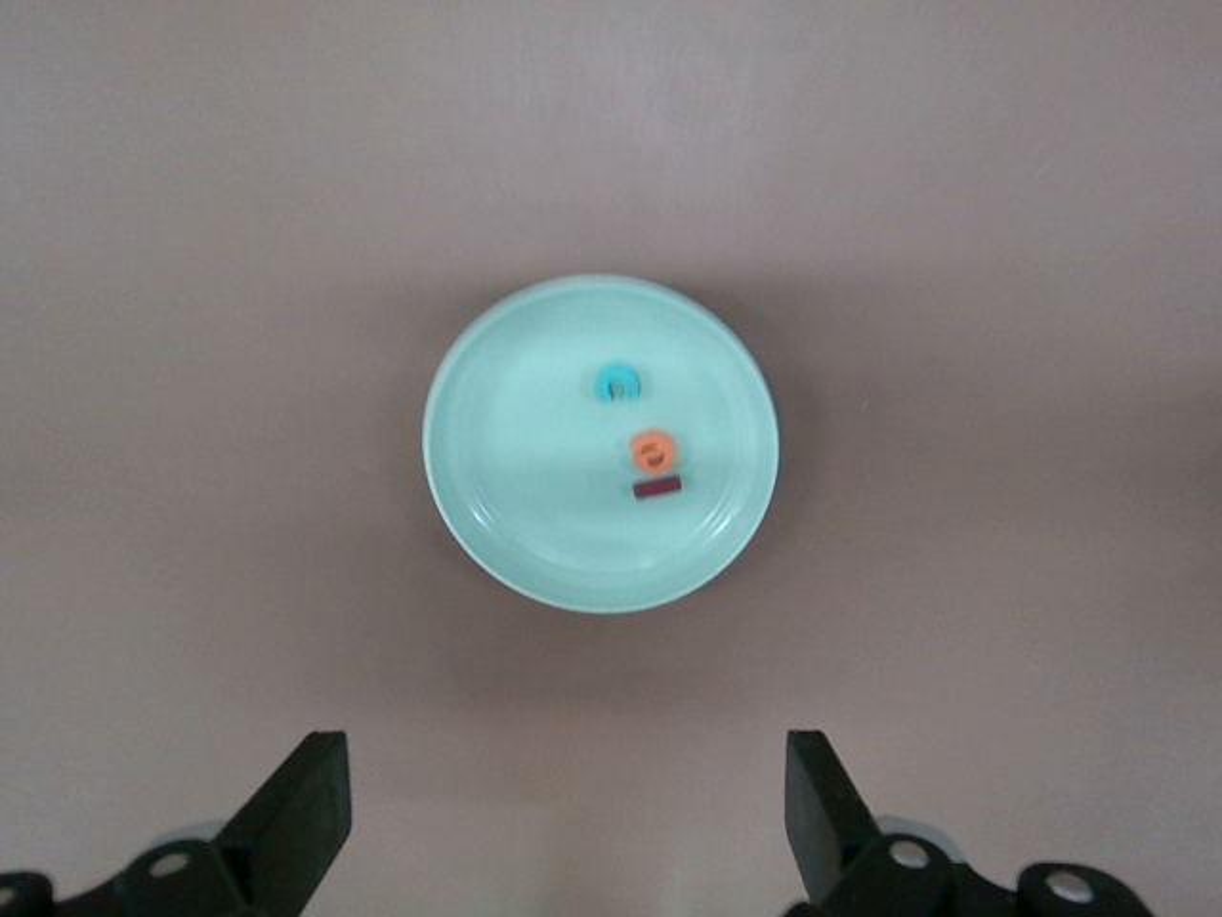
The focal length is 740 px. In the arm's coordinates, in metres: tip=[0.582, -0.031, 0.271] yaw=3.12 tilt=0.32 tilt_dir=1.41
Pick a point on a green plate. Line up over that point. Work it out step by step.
Green plate: at (579, 363)
Going straight down, the gripper lands at: (619, 383)
Offset right in the picture ≈ -0.022 m
Offset up in the picture ≈ 0.011 m
Picture right, in the arm's axes = (cos(yaw), sin(yaw)) = (cos(3.12), sin(3.12)) = (-1.000, 0.022)
Picture up, in the arm's axes = (-sin(yaw), cos(yaw)) = (-0.022, -1.000)
Move = offset right × picture right + offset up × picture up = -0.022 × (-1.000, 0.022) + 0.011 × (-0.022, -1.000) = (0.022, -0.011) m
Goal = tip + move = (0.582, -0.031) + (0.022, -0.011) = (0.604, -0.042) m
Distance to move = √(0.022² + (-0.011)²) = 0.025 m
Lined up already (within 0.02 m)? 0.025 ≥ 0.02, so no
